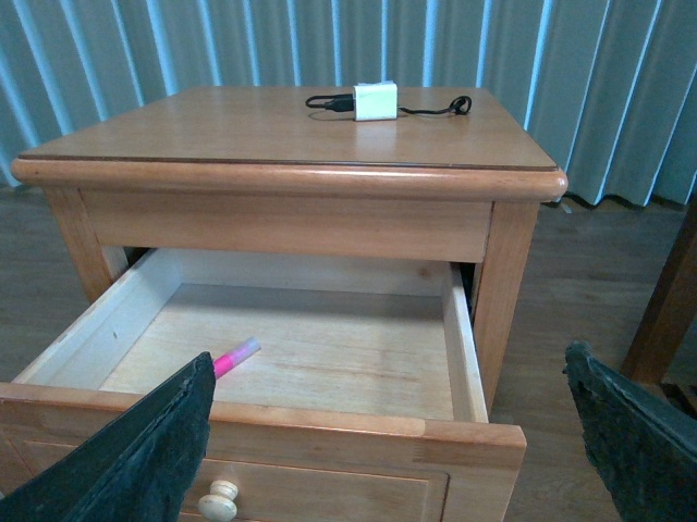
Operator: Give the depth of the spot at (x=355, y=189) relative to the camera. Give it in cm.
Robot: 35.5 cm
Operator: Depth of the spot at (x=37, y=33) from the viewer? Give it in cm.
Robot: 140.7 cm
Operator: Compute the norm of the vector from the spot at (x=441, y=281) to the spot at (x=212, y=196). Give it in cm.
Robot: 27.6 cm
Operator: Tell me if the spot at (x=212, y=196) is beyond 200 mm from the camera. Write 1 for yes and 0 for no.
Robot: 1
